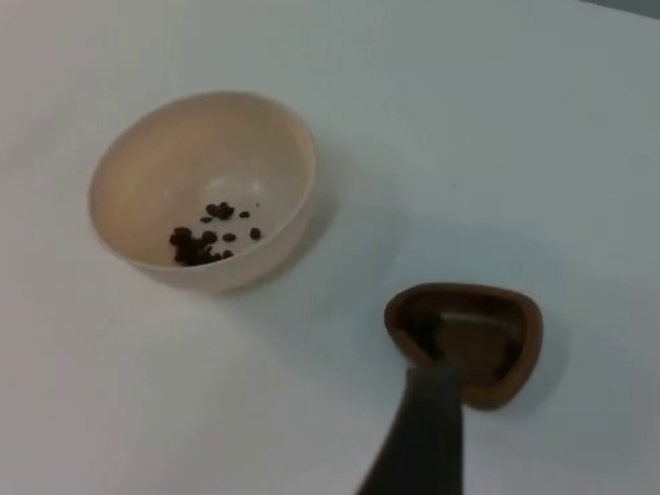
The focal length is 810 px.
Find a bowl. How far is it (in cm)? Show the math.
Location: (233, 148)
Edge pixels: (93, 175), (311, 202)
Size in pixels = √((311 - 93)² + (202 - 175)²) = 220 px
Real size ≈ 14.4 cm
Distance = focal length × real size / size in pixels = 810 × 14.4 / 220 = 53.0 cm
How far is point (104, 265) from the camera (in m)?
0.560
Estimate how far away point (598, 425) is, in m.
0.452
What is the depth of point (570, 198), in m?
0.548
